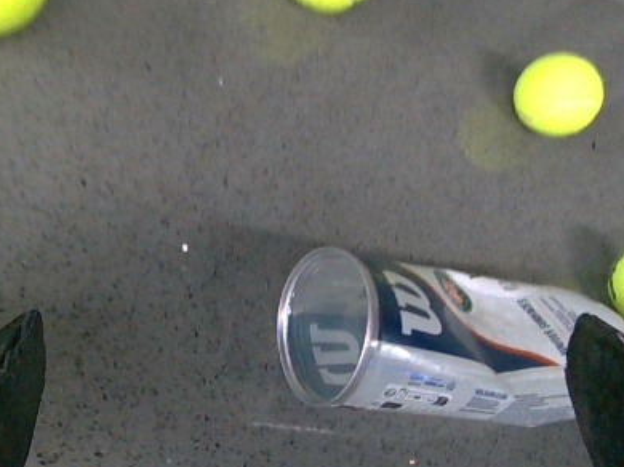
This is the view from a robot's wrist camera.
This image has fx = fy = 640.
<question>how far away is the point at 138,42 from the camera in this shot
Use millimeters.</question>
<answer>368 mm.</answer>
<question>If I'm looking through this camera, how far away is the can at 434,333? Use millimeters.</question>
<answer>309 mm.</answer>
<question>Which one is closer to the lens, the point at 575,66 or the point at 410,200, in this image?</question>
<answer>The point at 410,200.</answer>
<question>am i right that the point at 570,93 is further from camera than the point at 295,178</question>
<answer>Yes.</answer>
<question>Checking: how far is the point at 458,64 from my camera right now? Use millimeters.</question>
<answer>553 mm.</answer>
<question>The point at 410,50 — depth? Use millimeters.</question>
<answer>522 mm.</answer>
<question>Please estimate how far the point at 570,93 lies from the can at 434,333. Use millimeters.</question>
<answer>295 mm.</answer>
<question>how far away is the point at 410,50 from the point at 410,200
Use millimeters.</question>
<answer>147 mm.</answer>
